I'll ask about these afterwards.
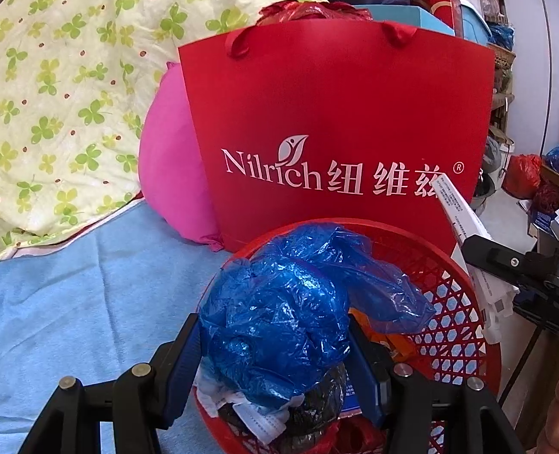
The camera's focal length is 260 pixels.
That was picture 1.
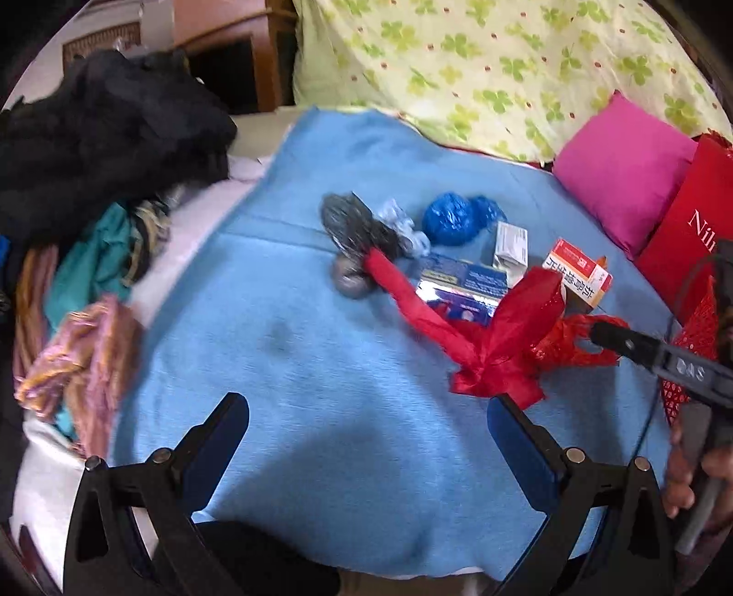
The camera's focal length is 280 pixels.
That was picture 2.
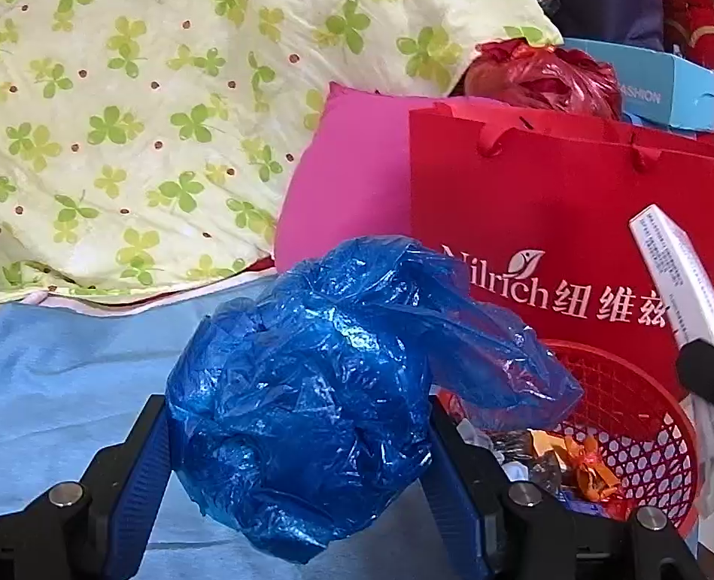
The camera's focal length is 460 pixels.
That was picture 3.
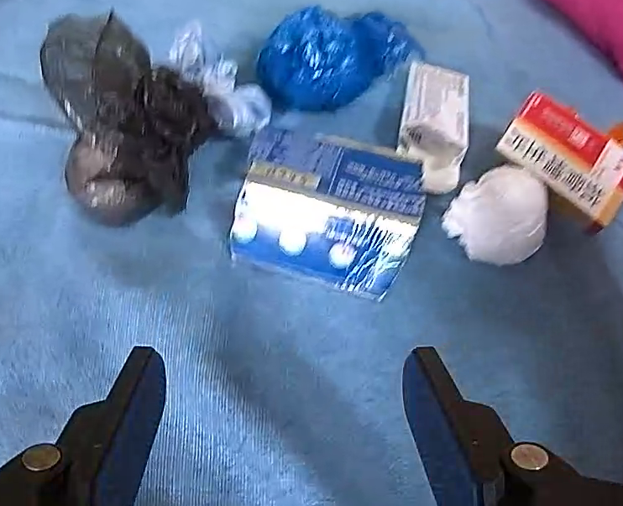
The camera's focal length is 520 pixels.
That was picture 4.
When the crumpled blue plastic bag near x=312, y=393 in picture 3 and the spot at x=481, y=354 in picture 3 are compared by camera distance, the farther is the spot at x=481, y=354 in picture 3.
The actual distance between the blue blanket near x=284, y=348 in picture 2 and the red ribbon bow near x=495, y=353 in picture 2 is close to eighteen centimetres.
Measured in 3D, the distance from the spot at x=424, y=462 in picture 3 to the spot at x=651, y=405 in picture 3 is thirty-six centimetres.
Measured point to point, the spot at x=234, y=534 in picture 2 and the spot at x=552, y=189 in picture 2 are seventy-nine centimetres apart.
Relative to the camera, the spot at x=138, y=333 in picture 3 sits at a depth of seventy-one centimetres.
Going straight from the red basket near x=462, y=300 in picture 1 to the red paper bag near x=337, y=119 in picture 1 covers nineteen centimetres.
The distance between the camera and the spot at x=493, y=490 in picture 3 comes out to eight centimetres.
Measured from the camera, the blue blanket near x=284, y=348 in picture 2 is twenty-five centimetres away.
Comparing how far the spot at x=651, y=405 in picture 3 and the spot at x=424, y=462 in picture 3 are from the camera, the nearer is the spot at x=424, y=462 in picture 3.
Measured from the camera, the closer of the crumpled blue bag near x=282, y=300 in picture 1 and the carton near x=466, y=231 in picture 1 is the crumpled blue bag.
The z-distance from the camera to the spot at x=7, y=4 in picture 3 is sixty-eight centimetres.
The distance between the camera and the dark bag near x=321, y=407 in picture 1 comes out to fourteen centimetres.
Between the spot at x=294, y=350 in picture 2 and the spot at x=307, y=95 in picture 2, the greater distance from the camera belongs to the spot at x=307, y=95 in picture 2.
